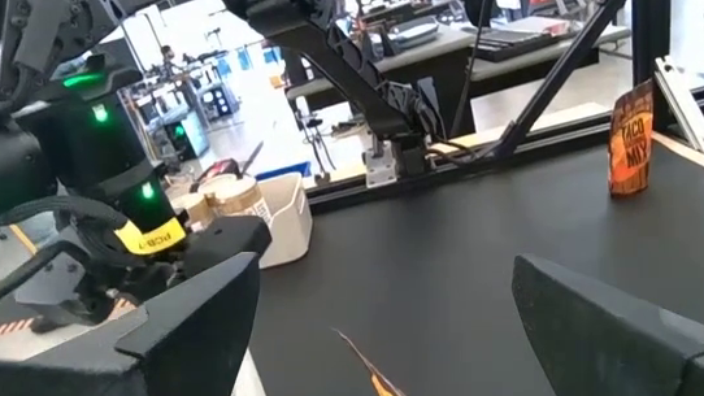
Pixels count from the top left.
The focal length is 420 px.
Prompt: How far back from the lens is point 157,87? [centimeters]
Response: The estimated depth of point 157,87 from the camera is 419.2 cm.

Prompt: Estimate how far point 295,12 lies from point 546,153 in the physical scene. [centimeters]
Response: The real-world distance between point 546,153 and point 295,12 is approximately 43.1 cm.

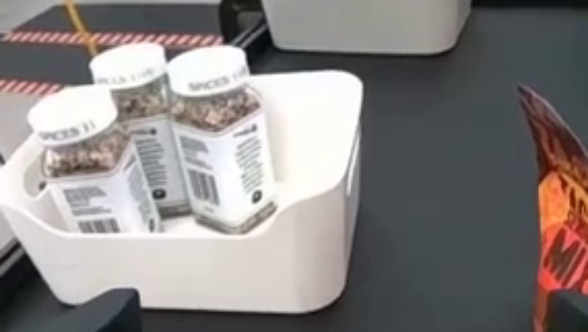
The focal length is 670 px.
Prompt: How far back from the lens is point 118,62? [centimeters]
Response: The estimated depth of point 118,62 from the camera is 39.4 cm.

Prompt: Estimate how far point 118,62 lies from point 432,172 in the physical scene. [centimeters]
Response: The real-world distance between point 432,172 and point 118,62 is approximately 21.7 cm.

